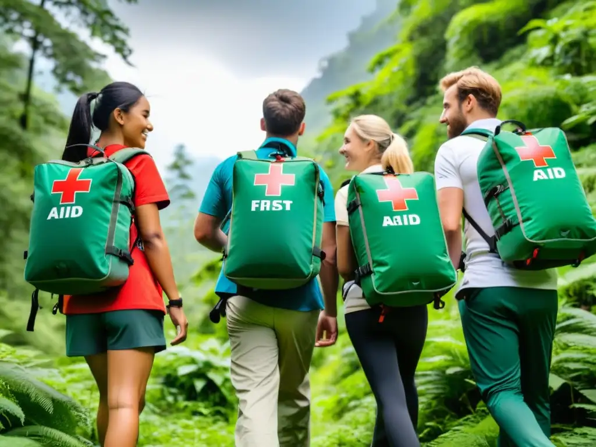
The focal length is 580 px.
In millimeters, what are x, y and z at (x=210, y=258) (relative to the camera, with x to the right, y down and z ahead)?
(-1624, 646, 10789)

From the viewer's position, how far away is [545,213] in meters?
2.56

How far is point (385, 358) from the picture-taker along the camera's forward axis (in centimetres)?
296

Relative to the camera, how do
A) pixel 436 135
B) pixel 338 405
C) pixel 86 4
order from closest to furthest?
pixel 338 405 < pixel 436 135 < pixel 86 4

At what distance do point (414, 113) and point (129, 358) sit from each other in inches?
289

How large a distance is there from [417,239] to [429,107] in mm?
6371

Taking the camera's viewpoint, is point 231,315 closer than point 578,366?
Yes

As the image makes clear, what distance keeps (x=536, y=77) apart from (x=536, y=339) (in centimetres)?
442

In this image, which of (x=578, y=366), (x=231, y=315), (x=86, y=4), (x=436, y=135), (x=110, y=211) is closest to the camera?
(x=110, y=211)

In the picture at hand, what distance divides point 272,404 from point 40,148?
679 cm

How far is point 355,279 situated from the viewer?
298 centimetres

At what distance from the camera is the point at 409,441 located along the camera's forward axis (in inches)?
110

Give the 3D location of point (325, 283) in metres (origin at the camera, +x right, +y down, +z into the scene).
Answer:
(0.16, 0.35, 3.41)

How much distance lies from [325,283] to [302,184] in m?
0.82

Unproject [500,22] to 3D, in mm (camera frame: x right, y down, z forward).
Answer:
(2935, -2910, 8367)

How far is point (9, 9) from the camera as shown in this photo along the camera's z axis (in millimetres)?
8242

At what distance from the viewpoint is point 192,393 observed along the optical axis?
23.0ft

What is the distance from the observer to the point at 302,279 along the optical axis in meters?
2.76

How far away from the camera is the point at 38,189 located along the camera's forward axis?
261 cm

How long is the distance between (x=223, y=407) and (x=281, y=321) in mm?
4134

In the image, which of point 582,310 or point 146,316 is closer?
point 146,316

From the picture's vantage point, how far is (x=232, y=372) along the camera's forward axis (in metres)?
3.12

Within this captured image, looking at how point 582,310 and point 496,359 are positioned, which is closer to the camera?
point 496,359
